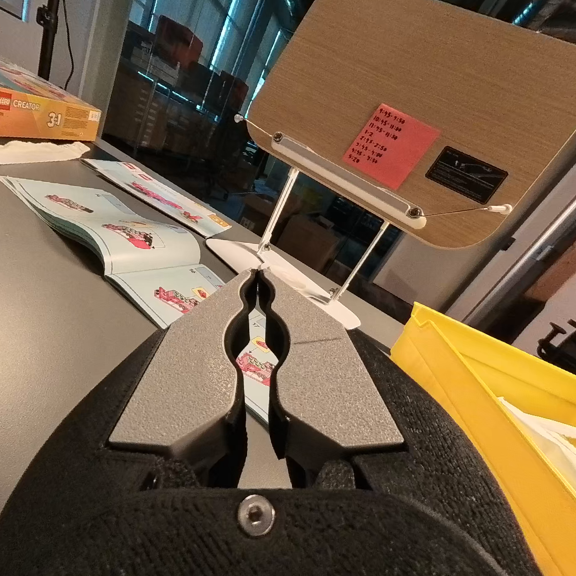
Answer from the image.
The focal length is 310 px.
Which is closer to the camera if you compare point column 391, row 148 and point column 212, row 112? Point column 391, row 148.
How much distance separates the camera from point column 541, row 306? Approx. 2516mm.
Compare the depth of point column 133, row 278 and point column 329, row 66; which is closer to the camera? Point column 133, row 278.
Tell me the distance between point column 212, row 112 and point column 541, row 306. Approx. 4325mm.
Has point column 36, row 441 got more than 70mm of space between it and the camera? Yes.
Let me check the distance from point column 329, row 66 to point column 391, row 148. Approx. 139mm.
